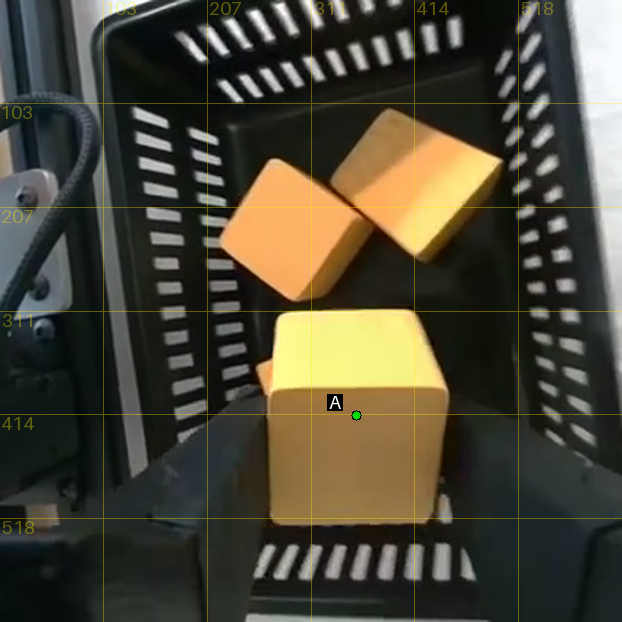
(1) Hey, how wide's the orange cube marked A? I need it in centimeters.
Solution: 2.9
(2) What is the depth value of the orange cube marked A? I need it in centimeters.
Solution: 9.1
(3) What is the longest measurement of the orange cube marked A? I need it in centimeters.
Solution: 4.2
